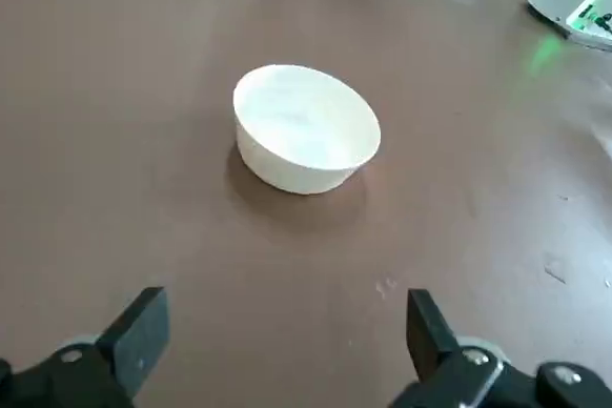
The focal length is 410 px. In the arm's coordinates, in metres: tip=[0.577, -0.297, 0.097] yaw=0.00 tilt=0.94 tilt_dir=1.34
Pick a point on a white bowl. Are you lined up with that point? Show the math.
White bowl: at (307, 131)
Spot straight below the gripper: (245, 373)
Error right in the picture ≈ 0.028 m
Error up in the picture ≈ 0.196 m
Picture right, in the arm's axes = (cos(yaw), sin(yaw)) = (cos(0.00), sin(0.00)) = (1.000, 0.000)
Picture up, in the arm's axes = (-sin(yaw), cos(yaw)) = (0.000, 1.000)
Move = error right × picture right + error up × picture up = 0.028 × (1.000, 0.000) + 0.196 × (0.000, 1.000) = (0.028, 0.196) m
Target = tip + move = (0.577, -0.297) + (0.028, 0.196) = (0.605, -0.101) m
Length of the move = √(0.028² + 0.196²) = 0.198 m
Lined up (within 0.02 m)? 0.198 ≥ 0.02, so no
